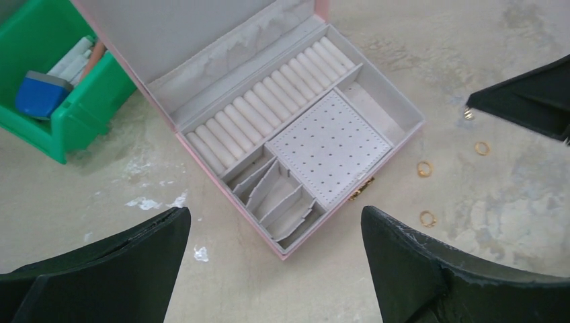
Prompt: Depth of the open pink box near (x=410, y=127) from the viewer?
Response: 35.6 cm.

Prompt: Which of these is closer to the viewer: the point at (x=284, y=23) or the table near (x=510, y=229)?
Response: The point at (x=284, y=23).

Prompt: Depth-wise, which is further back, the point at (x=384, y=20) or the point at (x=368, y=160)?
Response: The point at (x=384, y=20).

